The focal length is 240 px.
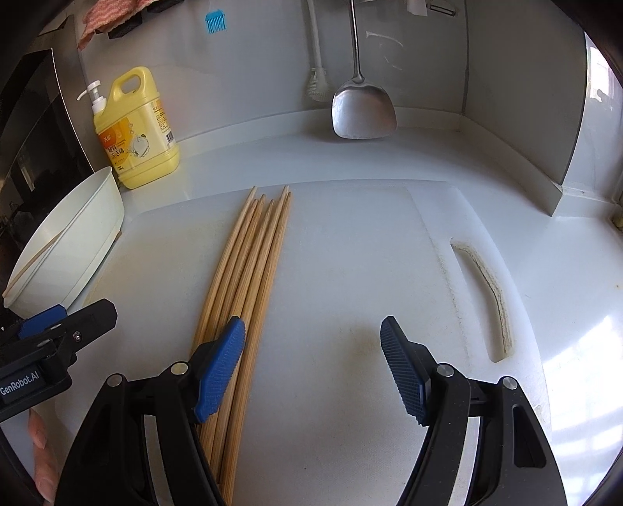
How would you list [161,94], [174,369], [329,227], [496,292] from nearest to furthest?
[174,369] < [496,292] < [329,227] < [161,94]

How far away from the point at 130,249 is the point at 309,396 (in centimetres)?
24.0

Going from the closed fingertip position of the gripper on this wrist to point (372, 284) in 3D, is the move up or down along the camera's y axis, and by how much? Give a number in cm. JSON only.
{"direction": "up", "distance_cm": 2.4}

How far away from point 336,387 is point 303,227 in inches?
4.78

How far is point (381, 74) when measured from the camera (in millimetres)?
300

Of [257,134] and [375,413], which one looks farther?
[257,134]

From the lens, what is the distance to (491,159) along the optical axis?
0.908 feet

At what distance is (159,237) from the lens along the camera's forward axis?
21.1cm

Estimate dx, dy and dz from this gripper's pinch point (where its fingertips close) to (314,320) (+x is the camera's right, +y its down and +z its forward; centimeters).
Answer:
(-0.1, -0.5, 0.6)

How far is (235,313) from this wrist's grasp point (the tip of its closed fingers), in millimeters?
48

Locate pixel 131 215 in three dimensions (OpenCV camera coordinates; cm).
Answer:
(-27.7, -7.7, 28.2)

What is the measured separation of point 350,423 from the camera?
9.6 centimetres

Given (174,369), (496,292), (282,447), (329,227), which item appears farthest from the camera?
(329,227)

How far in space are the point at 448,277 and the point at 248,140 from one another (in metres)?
0.393

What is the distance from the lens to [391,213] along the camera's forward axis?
0.188 m

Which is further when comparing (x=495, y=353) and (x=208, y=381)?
(x=495, y=353)

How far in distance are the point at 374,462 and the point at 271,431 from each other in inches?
2.07

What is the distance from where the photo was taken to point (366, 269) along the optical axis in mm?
154

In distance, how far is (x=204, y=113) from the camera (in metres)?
0.343

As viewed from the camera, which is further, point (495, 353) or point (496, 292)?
point (496, 292)

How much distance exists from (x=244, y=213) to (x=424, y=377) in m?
0.184

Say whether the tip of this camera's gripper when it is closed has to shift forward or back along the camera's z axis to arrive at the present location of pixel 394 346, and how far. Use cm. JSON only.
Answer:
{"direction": "back", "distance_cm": 3.4}

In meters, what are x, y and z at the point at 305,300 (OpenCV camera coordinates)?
(-0.005, 0.021, 0.145)

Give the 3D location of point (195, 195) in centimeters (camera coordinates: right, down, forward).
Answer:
(-15.2, -9.0, 27.3)

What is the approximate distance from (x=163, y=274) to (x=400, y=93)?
445mm

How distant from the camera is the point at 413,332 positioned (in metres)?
0.123

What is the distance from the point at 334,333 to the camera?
129 millimetres
